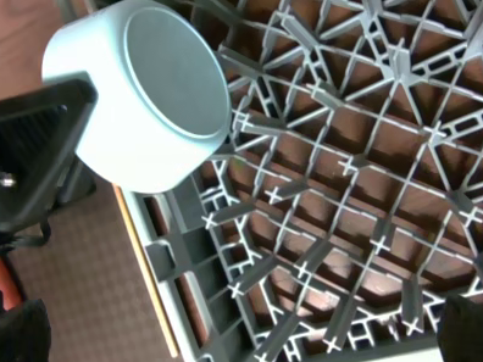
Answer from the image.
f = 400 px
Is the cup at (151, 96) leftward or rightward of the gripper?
left
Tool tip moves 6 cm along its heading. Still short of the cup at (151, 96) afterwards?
yes
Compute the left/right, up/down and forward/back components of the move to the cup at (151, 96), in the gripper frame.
4.9 cm left, 2.9 cm up, 12.7 cm forward
